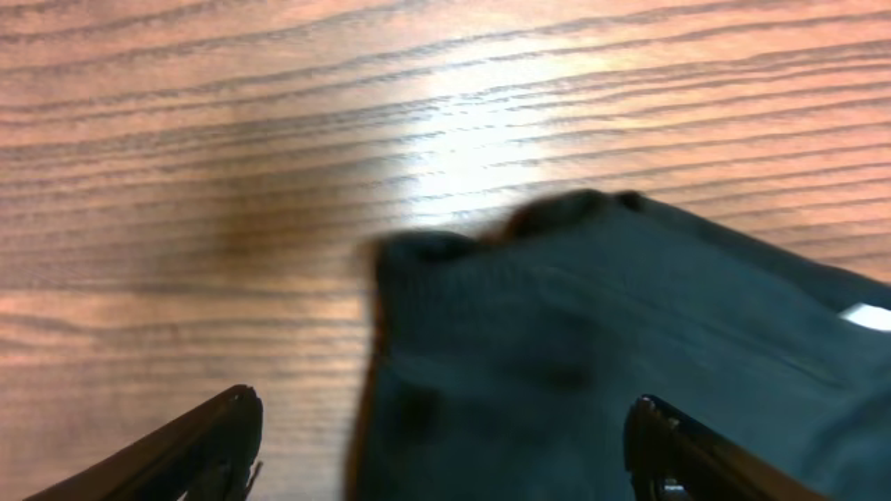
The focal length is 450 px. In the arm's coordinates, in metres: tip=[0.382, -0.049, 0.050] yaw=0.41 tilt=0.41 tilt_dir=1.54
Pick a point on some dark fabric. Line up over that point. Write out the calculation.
Dark fabric: at (629, 301)
Spot straight below the gripper: (413, 338)
Offset right in the picture ≈ 0.076 m
Offset up in the picture ≈ 0.012 m
Picture right, in the arm's axes = (cos(yaw), sin(yaw)) = (cos(0.41), sin(0.41)) = (0.917, 0.399)
Picture up, in the arm's axes = (-sin(yaw), cos(yaw)) = (-0.399, 0.917)
Move = offset right · picture right + offset up · picture up = 0.076 · (0.917, 0.399) + 0.012 · (-0.399, 0.917) = (0.065, 0.041) m
Target = tip + move = (0.382, -0.049) + (0.065, 0.041) = (0.447, -0.008) m
Distance to move = √(0.065² + 0.041²) = 0.077 m
Lined up before the move (within 0.02 m)? 0.077 ≥ 0.02, so no
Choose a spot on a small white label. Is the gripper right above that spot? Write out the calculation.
Small white label: at (868, 315)
Spot straight below the gripper: (413, 338)
Offset right in the picture ≈ 0.169 m
Offset up in the picture ≈ 0.006 m
Picture right, in the arm's axes = (cos(yaw), sin(yaw)) = (cos(0.41), sin(0.41)) = (0.917, 0.399)
Picture up, in the arm's axes = (-sin(yaw), cos(yaw)) = (-0.399, 0.917)
Move = offset right · picture right + offset up · picture up = 0.169 · (0.917, 0.399) + 0.006 · (-0.399, 0.917) = (0.153, 0.073) m
Target = tip + move = (0.382, -0.049) + (0.153, 0.073) = (0.535, 0.024) m
Distance to move = √(0.153² + 0.073²) = 0.170 m
Lined up (within 0.02 m)? 0.170 ≥ 0.02, so no
